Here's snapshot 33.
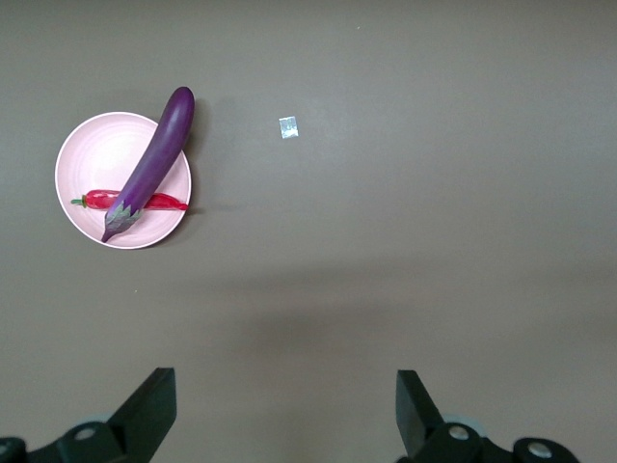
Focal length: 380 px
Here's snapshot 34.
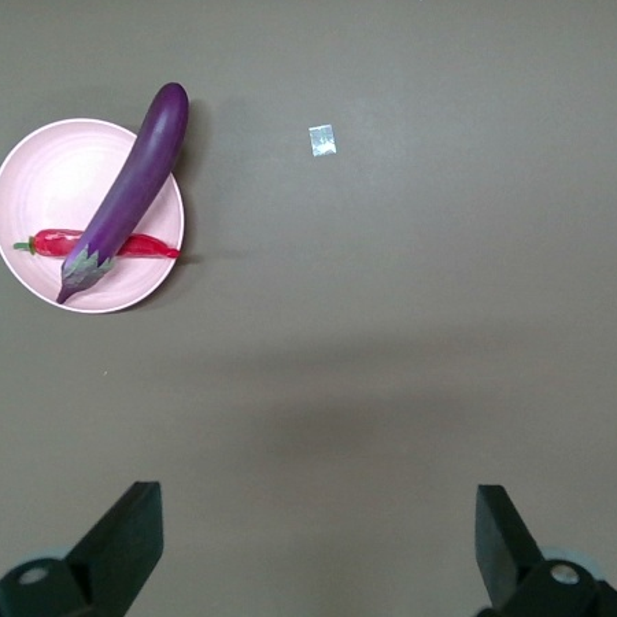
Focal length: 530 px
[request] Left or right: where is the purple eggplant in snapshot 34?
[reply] left
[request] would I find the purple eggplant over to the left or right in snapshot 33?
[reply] left
